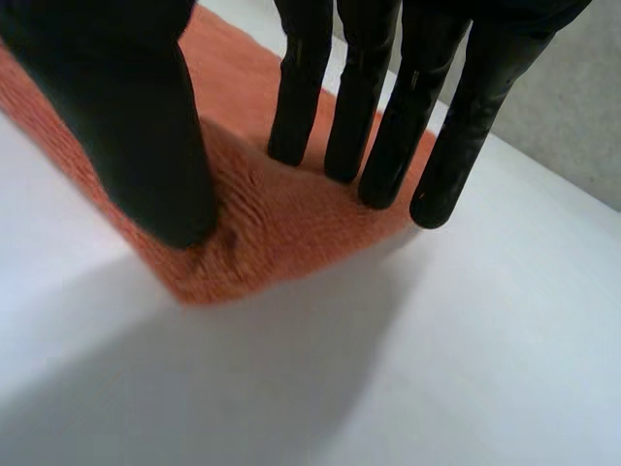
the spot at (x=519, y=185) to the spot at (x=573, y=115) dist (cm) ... 17.3
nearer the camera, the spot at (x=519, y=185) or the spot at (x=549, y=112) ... spot at (x=519, y=185)
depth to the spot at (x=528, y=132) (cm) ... 55.9
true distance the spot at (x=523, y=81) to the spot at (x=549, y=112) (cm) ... 5.8
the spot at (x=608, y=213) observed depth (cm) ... 49.8
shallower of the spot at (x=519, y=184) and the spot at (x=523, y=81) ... spot at (x=519, y=184)
